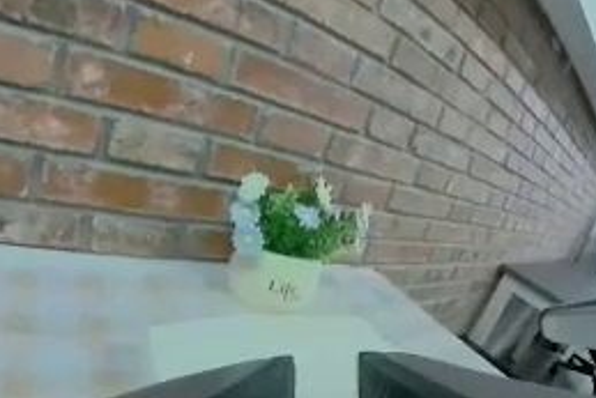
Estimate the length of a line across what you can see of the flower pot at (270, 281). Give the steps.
Real size: about 11.1 cm
Opposite edges: (232, 274), (315, 289)
Apparent size = sqrt((315 - 232)^2 + (289 - 274)^2) = 84 px
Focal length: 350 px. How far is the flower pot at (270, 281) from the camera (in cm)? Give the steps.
Depth = focal length * real size / apparent size = 350 * 11.1 / 84 = 46.2 cm
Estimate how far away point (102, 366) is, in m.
0.25
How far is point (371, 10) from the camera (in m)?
0.47
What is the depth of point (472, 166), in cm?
79.0
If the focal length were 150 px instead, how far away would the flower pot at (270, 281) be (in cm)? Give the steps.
Depth = focal length * real size / apparent size = 150 * 11.1 / 84 = 19.8 cm
